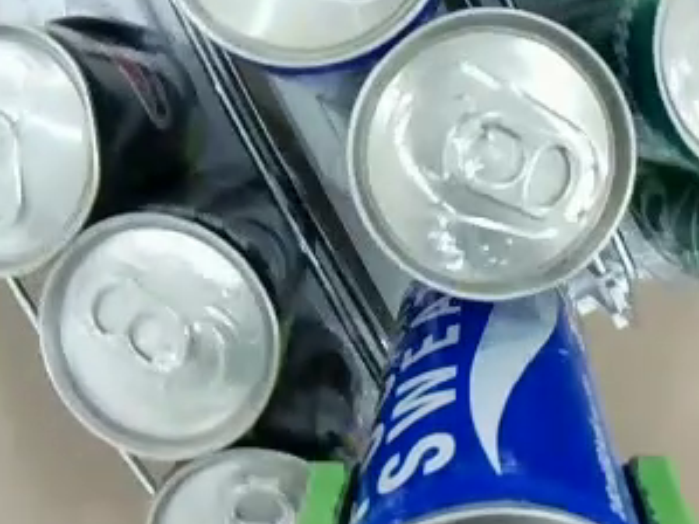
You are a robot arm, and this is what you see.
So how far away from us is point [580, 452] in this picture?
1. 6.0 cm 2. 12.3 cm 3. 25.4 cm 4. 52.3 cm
2. 12.3 cm
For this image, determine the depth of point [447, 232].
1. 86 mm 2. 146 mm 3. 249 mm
2. 146 mm
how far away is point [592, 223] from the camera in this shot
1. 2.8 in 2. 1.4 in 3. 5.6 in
3. 5.6 in
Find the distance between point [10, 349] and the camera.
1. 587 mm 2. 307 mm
2. 307 mm
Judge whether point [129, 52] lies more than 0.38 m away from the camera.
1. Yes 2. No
2. No
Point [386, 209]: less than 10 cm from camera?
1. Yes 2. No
2. No
